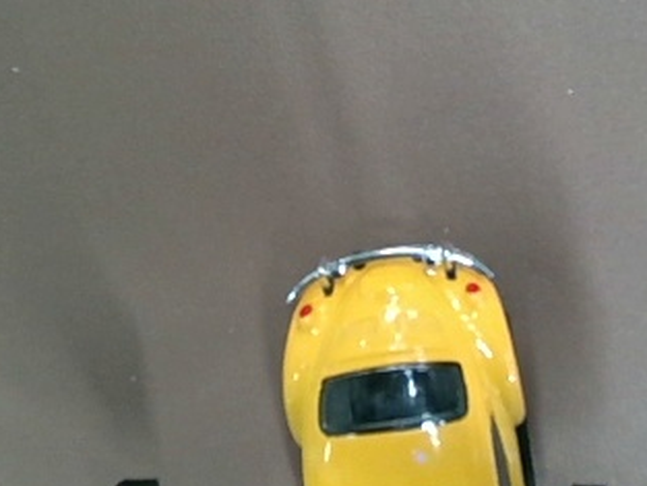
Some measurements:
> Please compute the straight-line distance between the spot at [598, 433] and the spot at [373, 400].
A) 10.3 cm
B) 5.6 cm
B
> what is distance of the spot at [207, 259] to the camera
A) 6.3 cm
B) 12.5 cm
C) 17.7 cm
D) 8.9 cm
C
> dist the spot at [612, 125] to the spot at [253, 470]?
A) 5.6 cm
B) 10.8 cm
B
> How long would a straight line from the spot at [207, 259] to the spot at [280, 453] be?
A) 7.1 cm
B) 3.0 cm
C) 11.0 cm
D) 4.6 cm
D
